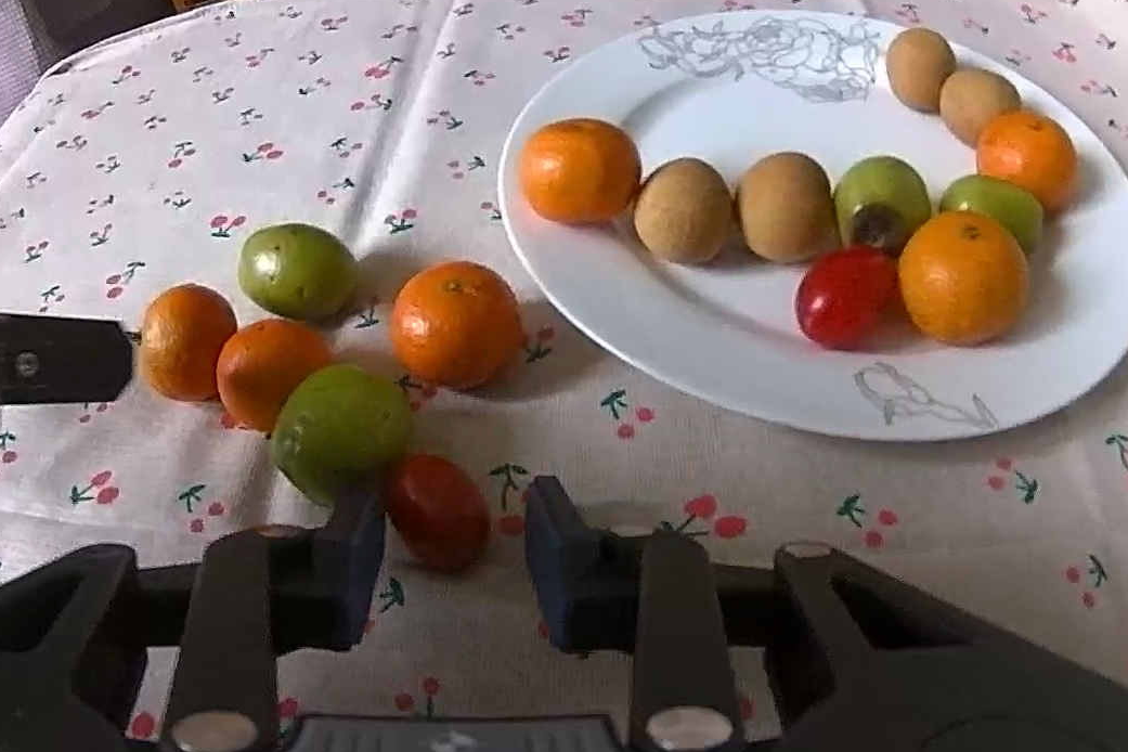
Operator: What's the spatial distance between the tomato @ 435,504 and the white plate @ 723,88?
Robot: 191 millimeters
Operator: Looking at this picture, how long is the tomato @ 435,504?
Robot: 26 millimeters
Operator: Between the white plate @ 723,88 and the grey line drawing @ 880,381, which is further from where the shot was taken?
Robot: The white plate
